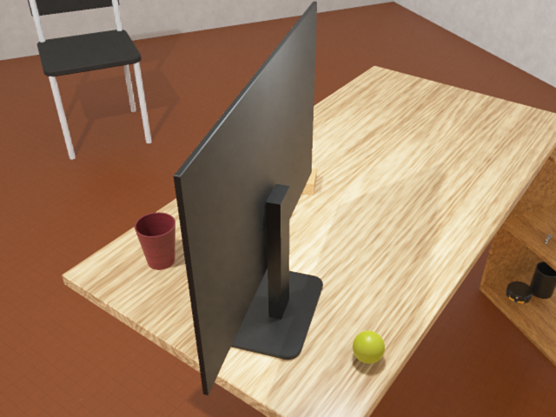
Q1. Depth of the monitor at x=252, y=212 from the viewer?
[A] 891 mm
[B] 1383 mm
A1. A

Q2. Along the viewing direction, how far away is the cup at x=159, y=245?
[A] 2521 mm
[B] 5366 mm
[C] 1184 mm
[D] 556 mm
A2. C

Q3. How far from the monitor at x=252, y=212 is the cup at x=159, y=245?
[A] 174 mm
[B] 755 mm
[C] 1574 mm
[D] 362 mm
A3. D

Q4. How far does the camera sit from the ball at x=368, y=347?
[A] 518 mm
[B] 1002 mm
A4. B

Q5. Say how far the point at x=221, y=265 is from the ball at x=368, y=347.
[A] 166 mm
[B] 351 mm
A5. B

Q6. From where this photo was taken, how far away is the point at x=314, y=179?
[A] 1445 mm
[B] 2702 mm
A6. A

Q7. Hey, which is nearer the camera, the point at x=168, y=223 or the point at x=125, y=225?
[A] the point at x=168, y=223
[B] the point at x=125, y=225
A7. A

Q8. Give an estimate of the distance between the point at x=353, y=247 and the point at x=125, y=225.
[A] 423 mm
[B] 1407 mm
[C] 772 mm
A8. B

